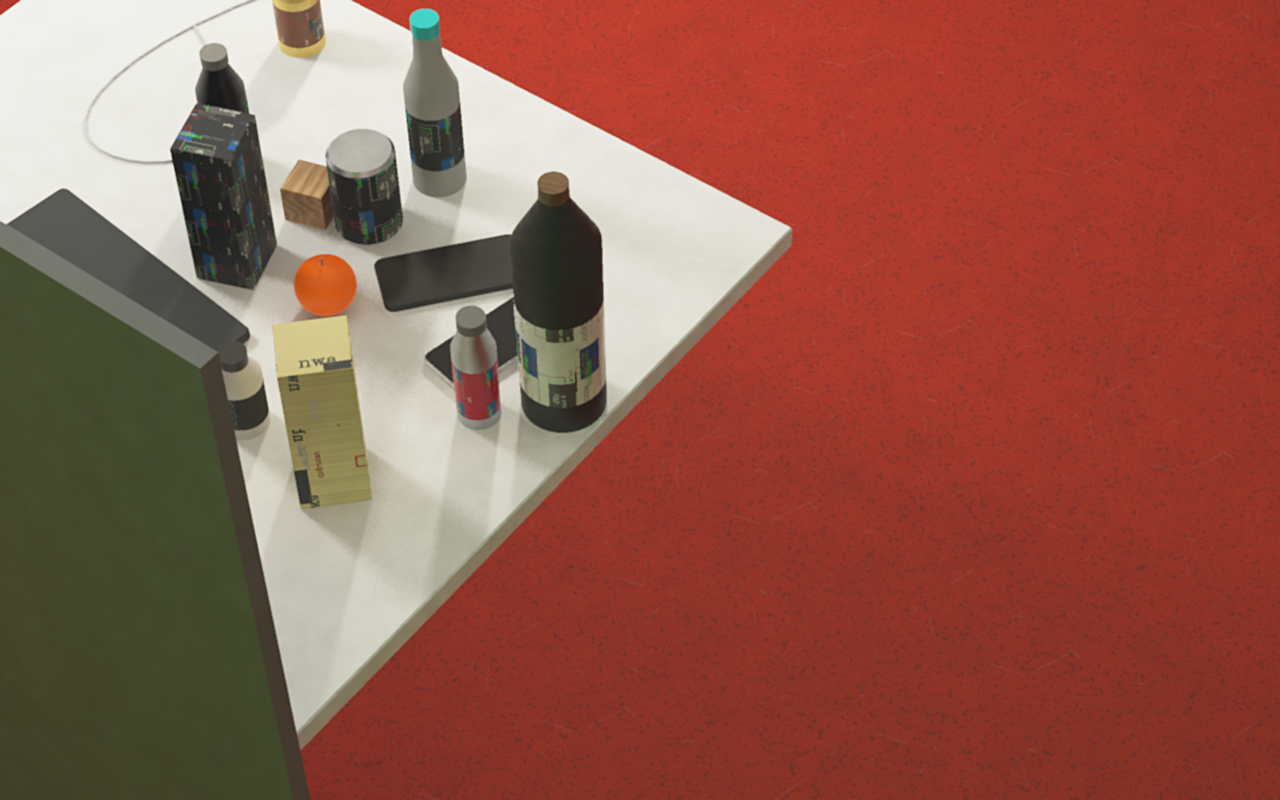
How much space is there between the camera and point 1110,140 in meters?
3.676

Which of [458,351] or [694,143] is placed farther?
[694,143]

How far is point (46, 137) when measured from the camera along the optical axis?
283.1 cm

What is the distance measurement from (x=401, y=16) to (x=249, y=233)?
1305 mm

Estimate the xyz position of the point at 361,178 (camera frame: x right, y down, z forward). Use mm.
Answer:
(-290, -231, 2636)

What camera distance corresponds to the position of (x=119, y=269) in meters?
2.682

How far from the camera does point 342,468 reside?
96.43 inches

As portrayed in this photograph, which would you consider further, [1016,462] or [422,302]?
[1016,462]

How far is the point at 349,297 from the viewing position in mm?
2628

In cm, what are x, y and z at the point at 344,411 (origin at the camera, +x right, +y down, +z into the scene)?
(-27.9, 1.1, 238.6)

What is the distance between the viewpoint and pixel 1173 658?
3.090m

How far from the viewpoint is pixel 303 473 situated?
2446 mm

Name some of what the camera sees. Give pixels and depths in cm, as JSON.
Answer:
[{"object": "bottle", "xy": [244, 391], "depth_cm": 249.1}]

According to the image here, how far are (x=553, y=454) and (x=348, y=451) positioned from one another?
21.7 centimetres

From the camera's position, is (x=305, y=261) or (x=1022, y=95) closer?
(x=305, y=261)

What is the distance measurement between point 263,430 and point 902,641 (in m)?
0.938

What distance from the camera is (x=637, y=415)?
3348 mm

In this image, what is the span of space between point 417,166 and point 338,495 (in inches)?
17.18
